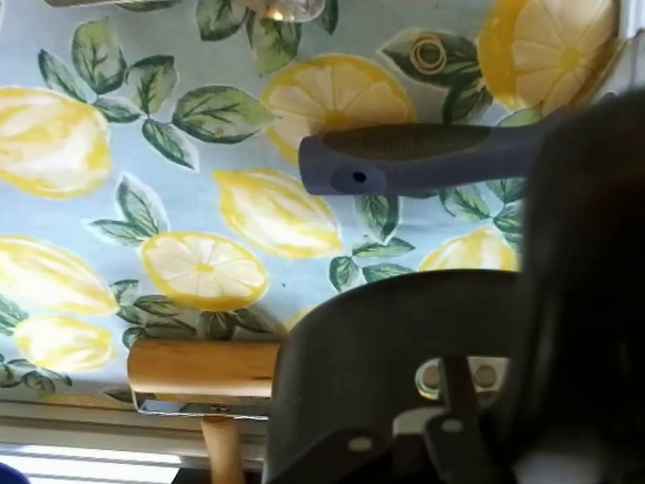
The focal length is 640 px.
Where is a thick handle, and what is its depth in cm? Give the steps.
Position in the image: (399, 157)
Edge pixels: (426, 125), (429, 190)
Span in the image = sqrt((429 - 426)**2 + (190 - 125)**2) = 65 px
Physical span ~ 3.1 cm
Distance from the camera = focal length * physical span / span in the image = 640 * 3.1 / 65 = 30.5 cm
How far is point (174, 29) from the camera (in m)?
0.291
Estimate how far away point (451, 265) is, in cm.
39.7
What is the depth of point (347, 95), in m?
0.313
